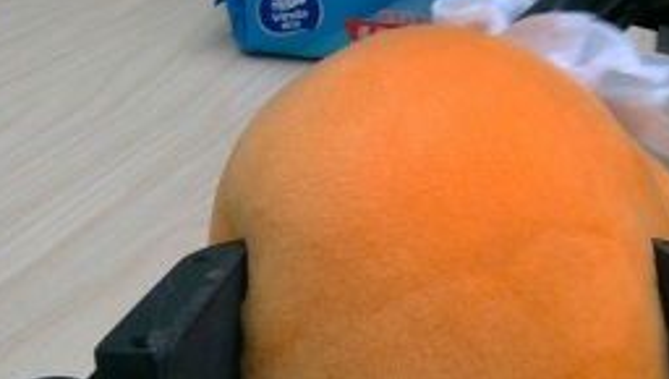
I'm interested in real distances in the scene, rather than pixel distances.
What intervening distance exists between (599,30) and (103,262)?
0.603 ft

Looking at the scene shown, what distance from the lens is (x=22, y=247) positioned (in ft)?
0.74

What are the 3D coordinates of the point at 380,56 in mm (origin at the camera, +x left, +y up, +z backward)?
(-8, 21, -92)

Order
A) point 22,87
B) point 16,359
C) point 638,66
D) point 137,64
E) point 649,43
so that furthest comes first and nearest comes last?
point 649,43 > point 137,64 > point 22,87 > point 16,359 > point 638,66

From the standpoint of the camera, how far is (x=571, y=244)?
0.245 feet

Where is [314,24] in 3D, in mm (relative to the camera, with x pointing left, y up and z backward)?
(10, 90, -326)

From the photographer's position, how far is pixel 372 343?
0.232 feet

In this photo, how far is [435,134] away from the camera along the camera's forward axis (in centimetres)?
8.2

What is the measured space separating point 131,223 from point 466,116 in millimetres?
183

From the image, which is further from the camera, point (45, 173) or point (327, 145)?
point (45, 173)

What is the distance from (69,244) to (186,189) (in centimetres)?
5.0

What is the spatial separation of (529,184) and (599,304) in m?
0.02

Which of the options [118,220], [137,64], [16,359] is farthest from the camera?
[137,64]

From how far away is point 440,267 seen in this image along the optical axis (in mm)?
73

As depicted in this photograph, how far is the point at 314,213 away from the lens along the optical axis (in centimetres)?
8.0

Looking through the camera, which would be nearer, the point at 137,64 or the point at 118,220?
the point at 118,220

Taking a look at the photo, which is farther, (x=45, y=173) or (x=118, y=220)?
(x=45, y=173)

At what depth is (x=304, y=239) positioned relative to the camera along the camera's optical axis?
7.9 cm

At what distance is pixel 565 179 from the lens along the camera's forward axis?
0.08m

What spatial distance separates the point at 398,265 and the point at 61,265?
7.11 inches

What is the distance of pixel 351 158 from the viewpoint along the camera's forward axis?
0.08m

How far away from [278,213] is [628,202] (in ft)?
0.18

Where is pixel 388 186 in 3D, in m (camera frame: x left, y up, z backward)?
(-0.008, 0.000, -0.078)
